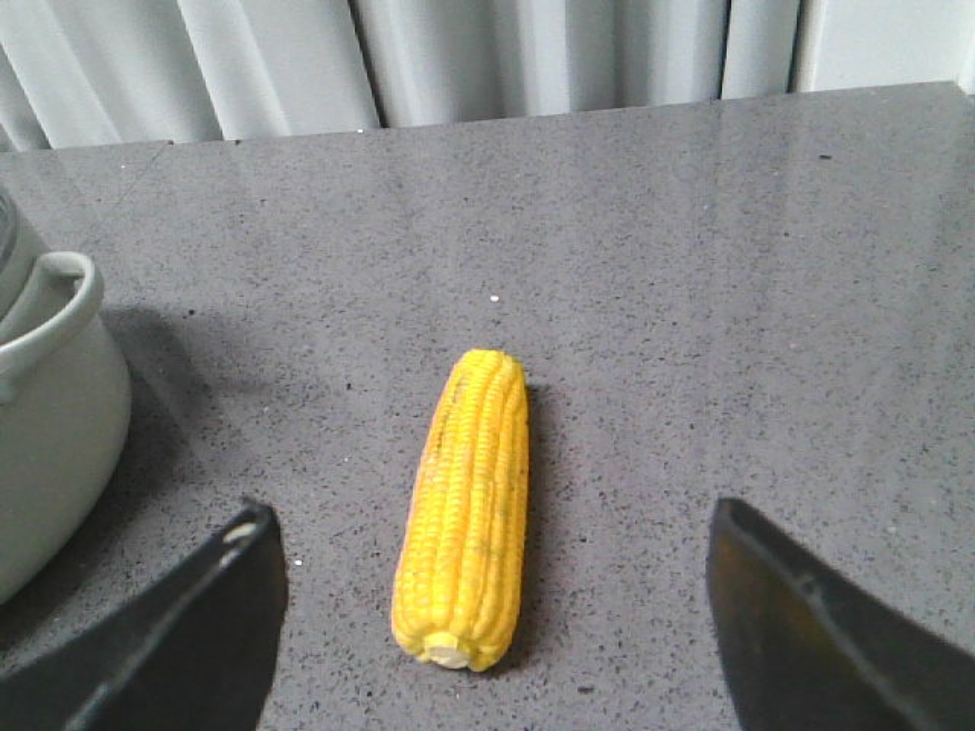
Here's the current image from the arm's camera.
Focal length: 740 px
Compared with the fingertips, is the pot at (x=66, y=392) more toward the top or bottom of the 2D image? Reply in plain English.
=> The pot at (x=66, y=392) is closer to the top edge than the fingertips.
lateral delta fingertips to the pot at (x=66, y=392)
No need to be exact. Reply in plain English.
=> Best guess: 0.19 meters to the left.
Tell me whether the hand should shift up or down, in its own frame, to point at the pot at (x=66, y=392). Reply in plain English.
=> For pointing at the pot at (x=66, y=392), the required vertical shift in the tool frame is down.
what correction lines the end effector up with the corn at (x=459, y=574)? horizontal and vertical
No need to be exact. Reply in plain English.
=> Correction is 0.01 meters to the left and 0.11 meters down.
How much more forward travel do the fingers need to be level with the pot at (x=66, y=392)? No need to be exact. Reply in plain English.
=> That'd be 0.22 meters.
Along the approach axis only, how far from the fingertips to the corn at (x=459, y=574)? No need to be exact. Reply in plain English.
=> Estimated 0.13 meters.
